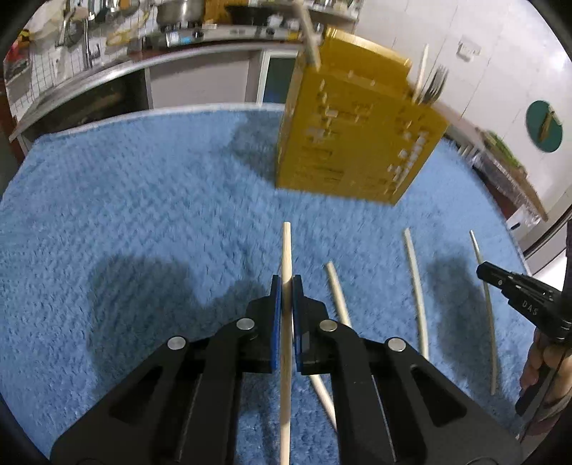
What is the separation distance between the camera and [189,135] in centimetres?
25.4

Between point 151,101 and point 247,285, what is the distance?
917mm

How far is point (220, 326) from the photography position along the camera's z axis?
5.49 inches

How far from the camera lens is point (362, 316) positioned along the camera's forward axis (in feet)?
0.54

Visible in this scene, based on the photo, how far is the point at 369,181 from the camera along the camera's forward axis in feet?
0.72

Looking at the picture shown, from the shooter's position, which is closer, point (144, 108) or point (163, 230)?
point (163, 230)

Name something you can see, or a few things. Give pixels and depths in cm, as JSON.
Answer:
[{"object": "yellow holder", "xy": [350, 118], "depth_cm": 16.1}]

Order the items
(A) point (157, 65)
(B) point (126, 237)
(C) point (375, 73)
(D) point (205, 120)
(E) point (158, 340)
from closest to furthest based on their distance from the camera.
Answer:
(E) point (158, 340)
(B) point (126, 237)
(C) point (375, 73)
(D) point (205, 120)
(A) point (157, 65)

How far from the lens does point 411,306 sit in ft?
0.58

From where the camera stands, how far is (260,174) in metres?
0.23

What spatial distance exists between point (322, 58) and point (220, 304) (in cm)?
24.2

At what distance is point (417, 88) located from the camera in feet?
0.60

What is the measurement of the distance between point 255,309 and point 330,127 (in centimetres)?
15.0

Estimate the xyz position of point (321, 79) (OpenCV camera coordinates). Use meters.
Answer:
(0.026, -0.108, 0.133)

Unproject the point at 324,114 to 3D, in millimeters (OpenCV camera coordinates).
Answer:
(31, -91, 159)

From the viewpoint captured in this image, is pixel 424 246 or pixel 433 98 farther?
pixel 424 246

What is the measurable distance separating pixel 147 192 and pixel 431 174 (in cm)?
43.3

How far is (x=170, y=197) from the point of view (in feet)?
0.63
